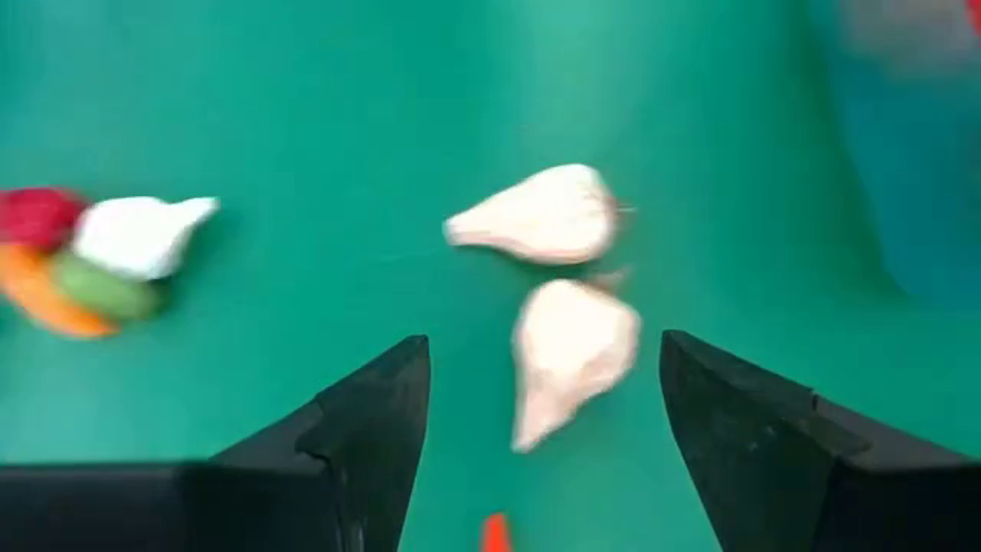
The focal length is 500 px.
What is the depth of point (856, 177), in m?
0.22
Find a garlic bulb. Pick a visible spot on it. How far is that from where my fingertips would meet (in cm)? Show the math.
Where the fingertips would meet: pixel (536, 358), depth: about 10.9 cm
Garlic bulb: pixel (577, 331), depth: about 18.4 cm
Ahead = object depth - fingertip depth = 18.4 - 10.9 = 7.5 cm
Right of the fingertips: about 2.2 cm
Down from the fingertips: about 0.3 cm
Straight-line distance = sqrt(ahead^2 + right^2 + down^2) = sqrt(7.5^2 + 2.2^2 + 0.3^2) = 7.8 cm
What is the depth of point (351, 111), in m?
0.23
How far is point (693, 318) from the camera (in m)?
0.22
